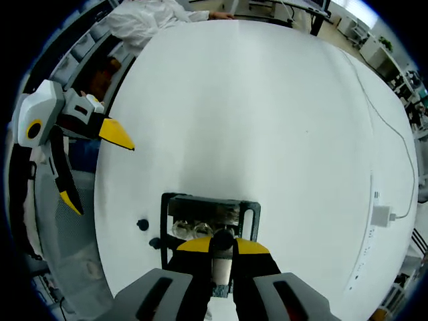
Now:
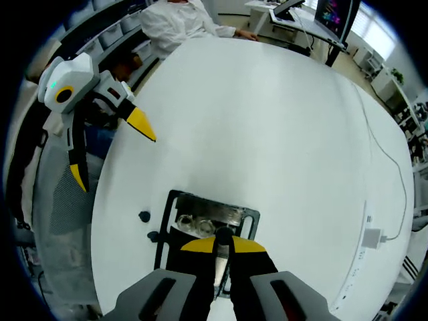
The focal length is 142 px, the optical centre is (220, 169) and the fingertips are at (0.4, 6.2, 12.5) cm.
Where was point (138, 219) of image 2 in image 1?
[137, 228]
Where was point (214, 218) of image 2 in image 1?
[210, 220]
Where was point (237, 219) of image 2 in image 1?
[235, 218]
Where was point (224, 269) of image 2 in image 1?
[229, 272]
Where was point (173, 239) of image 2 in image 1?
[174, 243]
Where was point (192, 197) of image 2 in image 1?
[185, 201]
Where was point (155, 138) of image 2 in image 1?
[133, 146]
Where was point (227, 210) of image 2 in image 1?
[223, 210]
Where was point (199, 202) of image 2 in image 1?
[193, 205]
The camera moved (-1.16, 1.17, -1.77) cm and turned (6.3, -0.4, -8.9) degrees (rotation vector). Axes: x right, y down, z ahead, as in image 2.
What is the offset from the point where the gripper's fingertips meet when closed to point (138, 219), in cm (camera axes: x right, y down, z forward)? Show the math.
Same point in image 1: (137, 228)
Lens distortion: too large to triangulate
Depth by eye: about 19.9 cm
Right of the camera: about -13.9 cm
Down from the camera: about 8.3 cm
Offset = (right, down, depth) - fingertips = (-13.9, 8.3, 19.9) - (0.4, 6.2, 12.5) = (-14.3, 2.1, 7.4) cm
Between the fingers? no
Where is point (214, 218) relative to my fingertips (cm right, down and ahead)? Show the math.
Same point in image 1: (210, 220)
Lens distortion: small
With the camera's turn undone = (210, 220) rotated by (-6.3, 0.4, 8.9) degrees = (201, 236)
Parallax in y = 236 - 218 = 18 px
Pixels from centre = 236 - 169 = 67 px
Depth = (focal length * move down - pixels from centre * move ahead) / parallax = (142 * 1.17 - 67 * (-1.77)) / 18 = (166.14 - (-118.59)) / 18 = 284.73 / 18 = 15.8 cm
Right of the camera: about -0.8 cm
Down from the camera: about 5.6 cm
Offset = (right, down, depth) - fingertips = (-0.8, 5.6, 15.8) - (0.4, 6.2, 12.5) = (-1.2, -0.6, 3.3) cm
Between the fingers? no
